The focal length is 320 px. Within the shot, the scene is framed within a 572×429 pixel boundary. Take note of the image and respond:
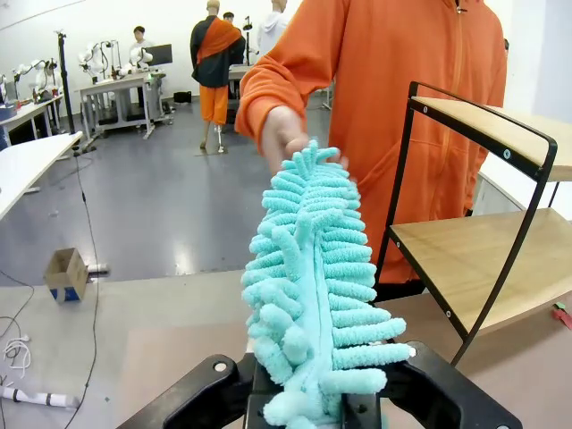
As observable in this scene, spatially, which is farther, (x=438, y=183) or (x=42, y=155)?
(x=42, y=155)

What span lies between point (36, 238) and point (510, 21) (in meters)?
3.896

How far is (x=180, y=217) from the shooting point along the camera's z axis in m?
2.566

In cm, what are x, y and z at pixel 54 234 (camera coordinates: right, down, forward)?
(-205.3, 3.3, 225.1)

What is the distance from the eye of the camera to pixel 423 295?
1.783 feet

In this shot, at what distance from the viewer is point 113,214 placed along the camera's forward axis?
2584 mm

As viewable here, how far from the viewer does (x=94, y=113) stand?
4.655m

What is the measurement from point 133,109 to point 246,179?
135.58 inches

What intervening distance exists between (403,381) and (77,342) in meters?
1.894

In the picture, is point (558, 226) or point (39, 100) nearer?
point (558, 226)

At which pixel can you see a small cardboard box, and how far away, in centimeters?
(66, 273), 155.4 centimeters

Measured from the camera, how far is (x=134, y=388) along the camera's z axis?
0.374 m

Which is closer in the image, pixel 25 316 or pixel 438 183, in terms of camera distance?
pixel 438 183

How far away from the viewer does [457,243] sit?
400 millimetres

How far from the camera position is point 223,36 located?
2.965 m

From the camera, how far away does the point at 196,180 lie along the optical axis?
3.147 metres

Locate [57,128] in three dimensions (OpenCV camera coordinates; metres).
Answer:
(-4.424, -1.929, 4.729)

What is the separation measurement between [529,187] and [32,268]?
9.910 ft
